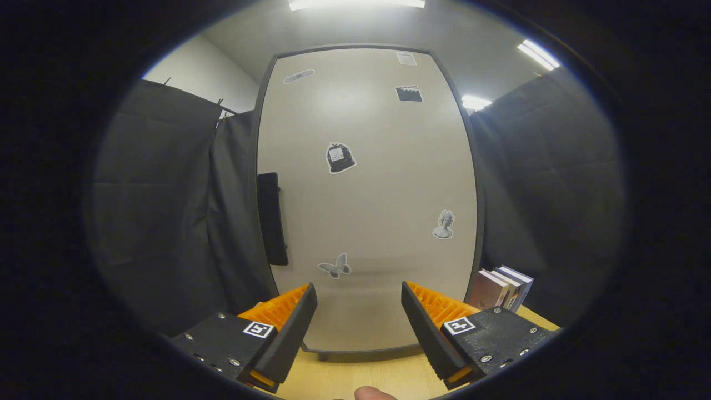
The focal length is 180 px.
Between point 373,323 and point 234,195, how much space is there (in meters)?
1.196

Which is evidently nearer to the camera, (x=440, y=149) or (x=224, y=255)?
(x=440, y=149)

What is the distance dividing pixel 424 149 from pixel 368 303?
0.978 ft

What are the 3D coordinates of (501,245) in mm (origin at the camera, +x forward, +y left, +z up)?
(722, -737, -231)

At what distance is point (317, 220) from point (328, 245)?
0.148 feet

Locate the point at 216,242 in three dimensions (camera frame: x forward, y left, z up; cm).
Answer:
(90.8, 94.7, -26.7)

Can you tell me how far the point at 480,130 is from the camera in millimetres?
787

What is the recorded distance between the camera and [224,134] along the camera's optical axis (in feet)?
3.355

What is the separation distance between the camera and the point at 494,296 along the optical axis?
35.7 centimetres

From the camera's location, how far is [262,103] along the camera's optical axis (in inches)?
9.48

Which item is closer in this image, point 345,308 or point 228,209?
point 345,308

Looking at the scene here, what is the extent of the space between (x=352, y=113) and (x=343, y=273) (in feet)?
0.926

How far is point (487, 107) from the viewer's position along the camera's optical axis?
66.4 centimetres

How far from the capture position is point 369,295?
0.876 feet

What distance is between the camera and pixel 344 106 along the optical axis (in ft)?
0.801

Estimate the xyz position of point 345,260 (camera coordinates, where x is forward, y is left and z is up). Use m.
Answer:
(0.260, 0.022, -0.090)

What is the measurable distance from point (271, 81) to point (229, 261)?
123.7cm

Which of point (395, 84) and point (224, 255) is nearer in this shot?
point (395, 84)

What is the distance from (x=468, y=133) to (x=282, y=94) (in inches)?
13.04

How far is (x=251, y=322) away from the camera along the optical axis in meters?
0.062

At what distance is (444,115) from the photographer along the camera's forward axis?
0.244m
